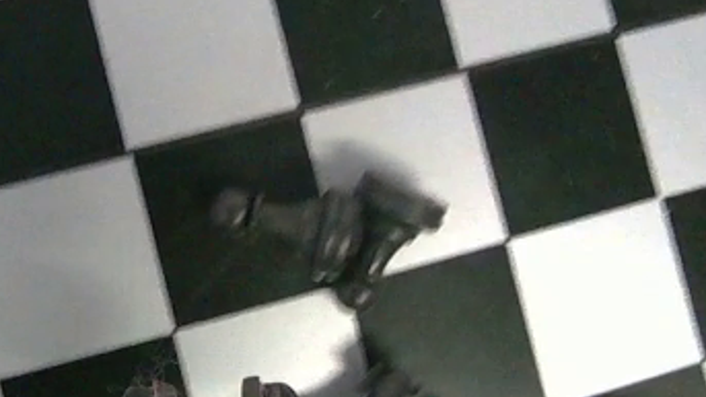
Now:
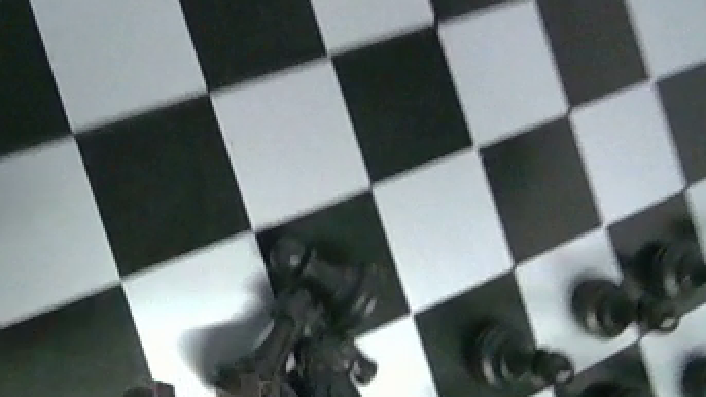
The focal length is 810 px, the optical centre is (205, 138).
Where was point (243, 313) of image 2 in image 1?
[325, 387]
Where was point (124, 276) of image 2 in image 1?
[180, 327]
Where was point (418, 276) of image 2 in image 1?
[563, 361]
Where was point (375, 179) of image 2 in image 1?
[513, 231]
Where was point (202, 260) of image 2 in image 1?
[278, 316]
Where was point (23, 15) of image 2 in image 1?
[79, 9]
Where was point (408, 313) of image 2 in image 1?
out of view
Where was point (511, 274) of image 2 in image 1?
[699, 370]
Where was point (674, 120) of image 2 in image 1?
out of view
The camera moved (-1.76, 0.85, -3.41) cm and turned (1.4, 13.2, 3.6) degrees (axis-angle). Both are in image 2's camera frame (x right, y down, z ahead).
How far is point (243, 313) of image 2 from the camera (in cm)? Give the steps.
Same point in image 1: (325, 387)
Lens distortion: small
Corrected for the turn = (325, 387) rotated by (-1.4, -13.2, -3.6) degrees = (154, 404)
Disparity in y = 404 - 313 = 91 px
Pixels from centre = 404 - 138 = 266 px
Depth = (focal length * move down - pixels from centre * move ahead) / disparity = (810 * 0.85 - 266 * (-3.41)) / 91 = (688.5 - (-907.06)) / 91 = 1595.56 / 91 = 17.5 cm
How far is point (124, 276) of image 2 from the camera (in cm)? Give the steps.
Same point in image 1: (180, 327)
Lens distortion: small
Corrected for the turn = (180, 327) rotated by (-1.4, -13.2, -3.6) degrees = (1, 362)
Disparity in x = 1 - 124 = -123 px
Pixels from centre = 1 - 205 = -204 px
Depth = (focal length * move right - pixels from centre * move ahead) / disparity = (810 * (-1.76) - (-204) * (-3.41)) / (-123) = (-1425.6 - 695.64) / (-123) = -2121.24 / (-123) = 17.2 cm
